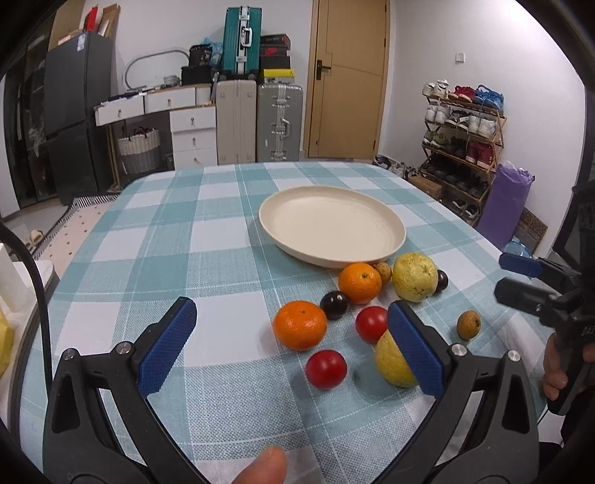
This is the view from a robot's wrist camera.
### I'd like the distance from the camera to pixel x=115, y=227. Use inches.
Roughly 12.9 inches from the viewpoint.

### Between the empty cream plate at x=332, y=225 and pixel x=259, y=307, which is nearer the lens?
Pixel x=259, y=307 is nearer the lens.

### closest to cam between pixel x=304, y=179 and the teal checked cloth at x=156, y=238?
The teal checked cloth at x=156, y=238.

